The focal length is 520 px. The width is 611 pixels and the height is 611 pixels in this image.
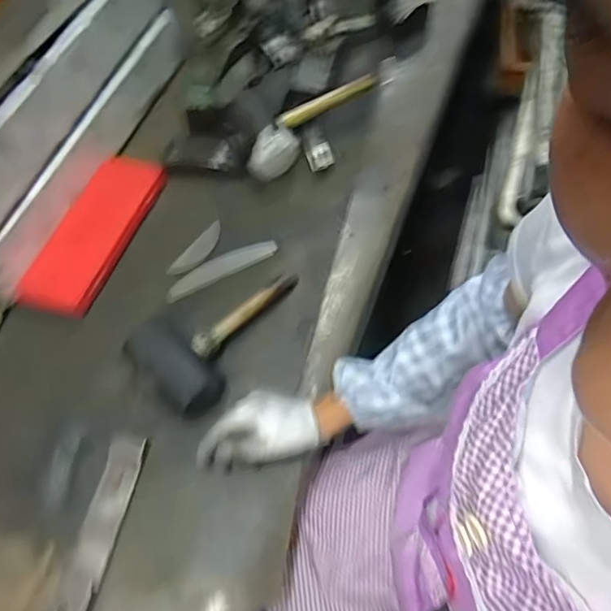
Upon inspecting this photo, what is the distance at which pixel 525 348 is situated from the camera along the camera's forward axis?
0.301 m

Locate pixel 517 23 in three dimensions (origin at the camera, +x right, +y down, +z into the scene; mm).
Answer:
(479, -634, 1199)

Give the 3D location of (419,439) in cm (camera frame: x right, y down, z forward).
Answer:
(13.8, 16.1, 61.2)

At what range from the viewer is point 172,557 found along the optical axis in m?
0.541

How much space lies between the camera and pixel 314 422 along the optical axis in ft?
1.839

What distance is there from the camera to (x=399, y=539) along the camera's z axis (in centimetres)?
55.5

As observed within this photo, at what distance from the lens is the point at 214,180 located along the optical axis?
80.6 centimetres

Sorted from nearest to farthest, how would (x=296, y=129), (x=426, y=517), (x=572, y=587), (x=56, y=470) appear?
(x=572, y=587) < (x=426, y=517) < (x=56, y=470) < (x=296, y=129)

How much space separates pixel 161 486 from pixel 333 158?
0.533m

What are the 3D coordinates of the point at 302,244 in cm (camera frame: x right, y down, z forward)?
(-0.4, -8.6, 74.8)

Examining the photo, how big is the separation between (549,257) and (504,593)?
0.639ft

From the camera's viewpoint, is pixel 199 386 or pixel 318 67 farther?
pixel 318 67

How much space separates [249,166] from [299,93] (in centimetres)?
18.2

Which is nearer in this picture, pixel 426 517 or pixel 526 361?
pixel 526 361

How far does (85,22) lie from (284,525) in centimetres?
73.3

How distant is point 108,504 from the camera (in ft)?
1.809

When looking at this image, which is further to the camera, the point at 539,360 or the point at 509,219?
the point at 509,219

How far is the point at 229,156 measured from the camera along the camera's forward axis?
0.792 metres

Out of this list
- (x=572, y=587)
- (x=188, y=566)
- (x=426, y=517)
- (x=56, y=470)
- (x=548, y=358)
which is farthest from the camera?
(x=56, y=470)

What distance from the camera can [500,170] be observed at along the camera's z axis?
136.6 cm

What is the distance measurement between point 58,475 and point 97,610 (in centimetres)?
16.6

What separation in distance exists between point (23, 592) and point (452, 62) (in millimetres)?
1005

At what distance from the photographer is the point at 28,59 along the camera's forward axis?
2.238 ft
